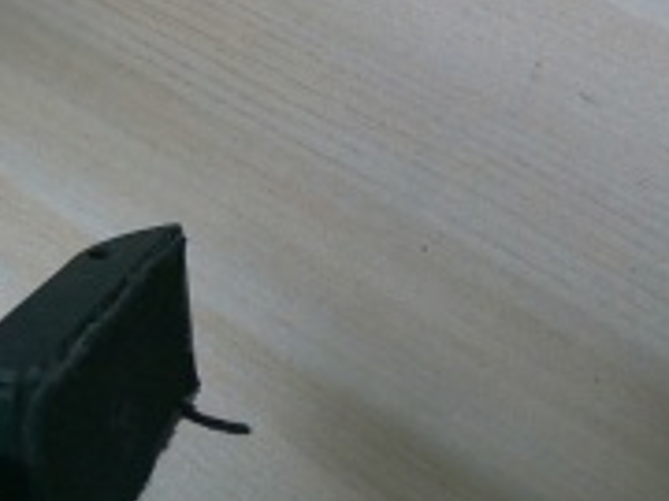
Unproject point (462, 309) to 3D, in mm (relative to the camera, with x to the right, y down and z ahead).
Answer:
(21, 10, 129)

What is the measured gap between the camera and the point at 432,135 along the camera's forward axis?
0.138 metres

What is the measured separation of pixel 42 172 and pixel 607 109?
0.100 meters

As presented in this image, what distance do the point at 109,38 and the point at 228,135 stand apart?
0.032 m

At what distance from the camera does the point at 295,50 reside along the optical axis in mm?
147

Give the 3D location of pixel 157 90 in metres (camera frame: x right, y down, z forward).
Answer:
(-0.031, -0.029, 0.150)

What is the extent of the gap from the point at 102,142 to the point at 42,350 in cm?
8.5

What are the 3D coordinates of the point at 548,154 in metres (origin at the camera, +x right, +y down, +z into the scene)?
(0.036, -0.016, 0.133)

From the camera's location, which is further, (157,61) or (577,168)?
(157,61)

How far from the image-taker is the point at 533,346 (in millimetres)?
126

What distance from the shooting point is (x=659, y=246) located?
0.126 m

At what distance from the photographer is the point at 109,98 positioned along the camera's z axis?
152 mm

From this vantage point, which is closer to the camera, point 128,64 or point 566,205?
point 566,205

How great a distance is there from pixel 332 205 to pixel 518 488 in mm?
55

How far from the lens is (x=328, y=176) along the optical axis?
5.50 inches

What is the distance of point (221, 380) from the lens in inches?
5.27

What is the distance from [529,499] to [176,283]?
0.063 metres

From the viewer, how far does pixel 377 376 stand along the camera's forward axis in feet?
0.424

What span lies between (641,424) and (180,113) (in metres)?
0.095

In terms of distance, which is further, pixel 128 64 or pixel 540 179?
pixel 128 64

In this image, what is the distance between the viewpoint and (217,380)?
13.4cm
